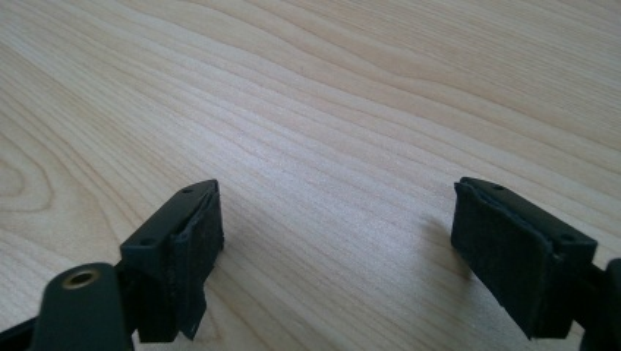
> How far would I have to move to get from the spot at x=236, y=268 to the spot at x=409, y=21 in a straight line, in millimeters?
I'd say 140 mm.
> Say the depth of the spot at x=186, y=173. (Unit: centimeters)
Roughly 11.6 cm from the viewpoint.
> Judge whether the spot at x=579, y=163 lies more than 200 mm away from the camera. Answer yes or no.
No
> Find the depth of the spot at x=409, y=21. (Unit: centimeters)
15.6 cm.
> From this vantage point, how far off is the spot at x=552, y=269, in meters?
Somewhere near 0.059 m.
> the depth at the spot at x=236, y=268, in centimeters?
That's 10.0 cm.
